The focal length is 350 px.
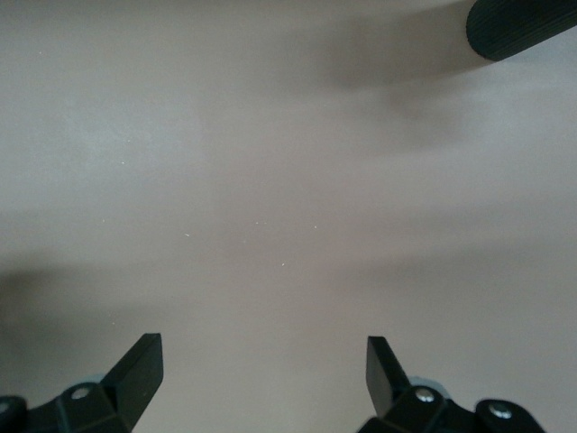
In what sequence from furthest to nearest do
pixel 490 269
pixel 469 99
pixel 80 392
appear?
pixel 490 269, pixel 469 99, pixel 80 392

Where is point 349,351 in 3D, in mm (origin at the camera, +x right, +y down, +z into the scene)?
(98, 222, 580)

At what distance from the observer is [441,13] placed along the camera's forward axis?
49.9 cm

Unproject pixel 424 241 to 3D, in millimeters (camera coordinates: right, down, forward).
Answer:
(211, 37, 551)

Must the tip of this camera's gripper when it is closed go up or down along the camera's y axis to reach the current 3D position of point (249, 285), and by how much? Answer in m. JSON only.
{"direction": "down", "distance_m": 0.048}

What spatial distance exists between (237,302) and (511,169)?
47.8cm

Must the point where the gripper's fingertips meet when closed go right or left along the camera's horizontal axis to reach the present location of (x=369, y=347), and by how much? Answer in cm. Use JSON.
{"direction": "right", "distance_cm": 4.3}

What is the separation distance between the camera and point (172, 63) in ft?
1.654

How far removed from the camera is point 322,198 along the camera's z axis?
538 mm

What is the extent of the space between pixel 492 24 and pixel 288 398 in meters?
0.632

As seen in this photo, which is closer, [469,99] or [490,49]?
[490,49]

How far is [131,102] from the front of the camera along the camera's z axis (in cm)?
51.2

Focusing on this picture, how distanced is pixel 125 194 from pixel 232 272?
0.667 feet

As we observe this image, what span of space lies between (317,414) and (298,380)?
0.243 feet

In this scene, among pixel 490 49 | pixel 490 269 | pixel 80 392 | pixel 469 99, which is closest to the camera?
pixel 80 392

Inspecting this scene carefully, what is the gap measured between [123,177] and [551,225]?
675 mm

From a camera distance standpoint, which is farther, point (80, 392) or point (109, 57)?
point (109, 57)

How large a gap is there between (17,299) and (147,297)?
209mm

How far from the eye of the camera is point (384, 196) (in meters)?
0.539

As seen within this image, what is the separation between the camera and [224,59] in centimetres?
50.4

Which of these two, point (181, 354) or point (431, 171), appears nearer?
point (431, 171)

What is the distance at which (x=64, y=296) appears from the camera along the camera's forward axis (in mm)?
558

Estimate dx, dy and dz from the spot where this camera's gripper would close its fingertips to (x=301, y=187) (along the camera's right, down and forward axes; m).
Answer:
(0.027, -0.107, 0.371)

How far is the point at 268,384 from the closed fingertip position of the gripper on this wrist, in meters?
0.480

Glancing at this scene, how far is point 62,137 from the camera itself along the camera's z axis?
518 millimetres

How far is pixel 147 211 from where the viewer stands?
53.8 centimetres

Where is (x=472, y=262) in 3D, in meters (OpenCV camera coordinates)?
(0.293, 0.072, 0.558)
